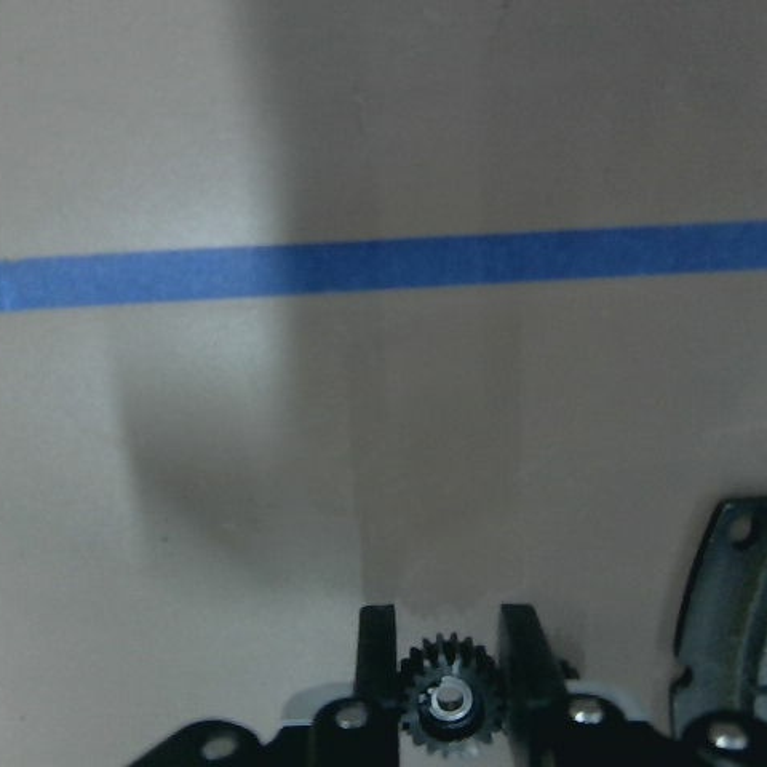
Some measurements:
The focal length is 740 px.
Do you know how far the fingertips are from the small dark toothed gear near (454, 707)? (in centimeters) 1.4 centimeters
